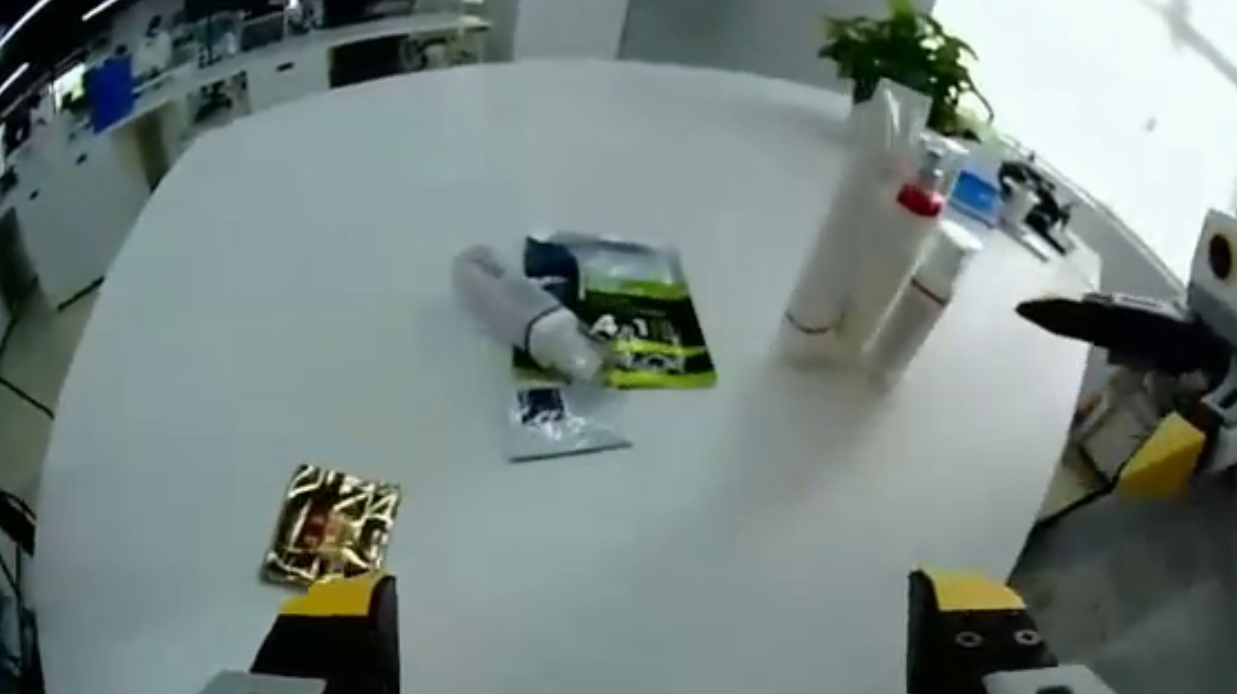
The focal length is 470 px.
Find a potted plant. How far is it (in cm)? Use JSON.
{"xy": [903, 45], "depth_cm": 68.6}
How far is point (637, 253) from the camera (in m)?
0.357
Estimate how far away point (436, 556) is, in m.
0.181
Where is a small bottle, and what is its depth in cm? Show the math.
Position in the image: (528, 317)
Opposite edges: (508, 342), (546, 290)
Size in pixels = √((546 − 508)² + (342 − 290)²) = 64 px
Actual size ≈ 3.6 cm
Depth = focal length × actual size ÷ size in pixels = 470 × 3.6 ÷ 64 = 26.4 cm
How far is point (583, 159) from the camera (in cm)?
48.0
